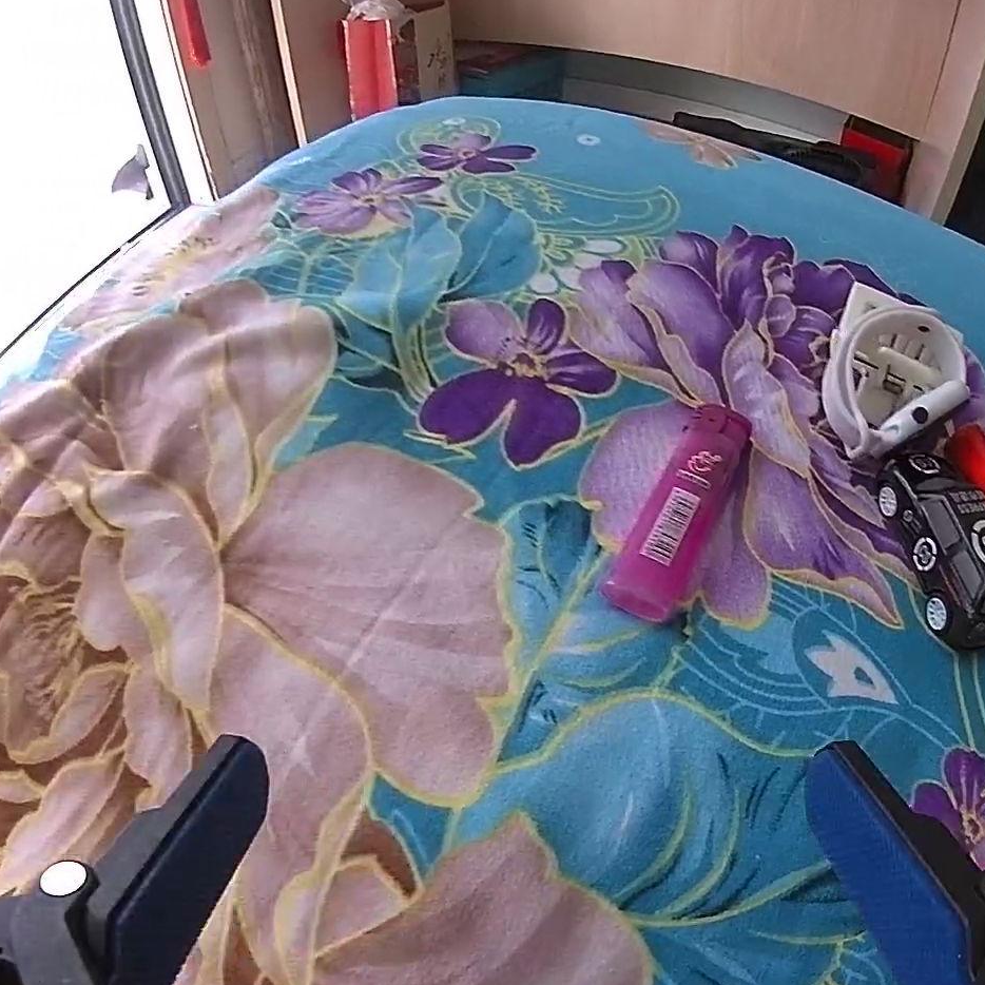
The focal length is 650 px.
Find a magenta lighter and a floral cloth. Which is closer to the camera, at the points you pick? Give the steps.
Magenta lighter: at (652, 572), depth ~ 16.8 cm
Floral cloth: at (317, 486), depth ~ 18.9 cm
Depths: 16.8 < 18.9
Answer: magenta lighter
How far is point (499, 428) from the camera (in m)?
0.207
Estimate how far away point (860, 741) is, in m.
0.150
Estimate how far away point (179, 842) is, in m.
0.075
